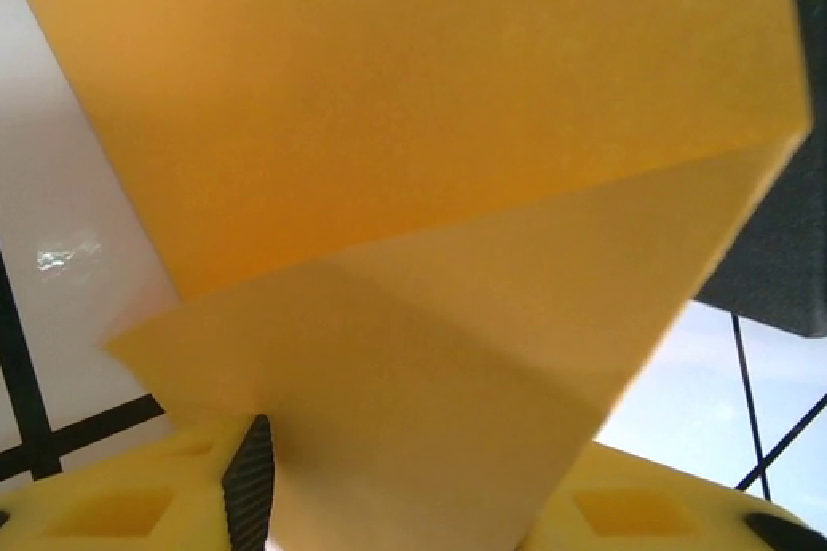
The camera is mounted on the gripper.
Laterally, the black grid at (43, 443) lies away from the gripper tips by 5 centimeters to the left.
